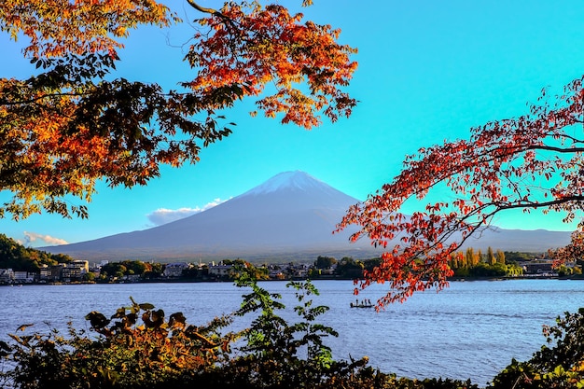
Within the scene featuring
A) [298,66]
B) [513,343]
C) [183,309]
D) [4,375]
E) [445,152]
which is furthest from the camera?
[183,309]

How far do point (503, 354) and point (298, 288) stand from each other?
29795mm

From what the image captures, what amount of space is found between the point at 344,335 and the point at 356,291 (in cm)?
3605

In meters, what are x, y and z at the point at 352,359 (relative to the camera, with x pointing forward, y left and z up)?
(3.35, -0.40, -1.09)

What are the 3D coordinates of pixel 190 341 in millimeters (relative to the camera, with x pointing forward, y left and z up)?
(4922, 979, -1425)

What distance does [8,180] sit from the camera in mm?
8742

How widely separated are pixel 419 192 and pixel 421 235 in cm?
54

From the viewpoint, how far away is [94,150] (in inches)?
319

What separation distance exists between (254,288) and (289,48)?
4225 millimetres

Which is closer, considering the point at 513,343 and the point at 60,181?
the point at 60,181

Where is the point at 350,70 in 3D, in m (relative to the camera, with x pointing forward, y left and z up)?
(8.25, -0.95, 2.01)

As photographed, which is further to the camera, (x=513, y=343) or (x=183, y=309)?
(x=183, y=309)

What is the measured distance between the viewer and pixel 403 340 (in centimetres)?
3838

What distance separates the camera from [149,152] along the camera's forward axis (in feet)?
22.7

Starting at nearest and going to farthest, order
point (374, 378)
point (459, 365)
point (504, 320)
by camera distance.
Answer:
point (374, 378), point (459, 365), point (504, 320)

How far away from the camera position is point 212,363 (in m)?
4.27

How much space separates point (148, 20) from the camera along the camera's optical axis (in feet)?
28.4

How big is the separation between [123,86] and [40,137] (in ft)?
14.1

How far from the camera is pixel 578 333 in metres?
4.24

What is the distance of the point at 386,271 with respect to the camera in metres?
6.23

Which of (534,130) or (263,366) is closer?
(263,366)

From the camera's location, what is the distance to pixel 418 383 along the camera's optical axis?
3.54 metres

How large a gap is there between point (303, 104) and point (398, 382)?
6253 mm
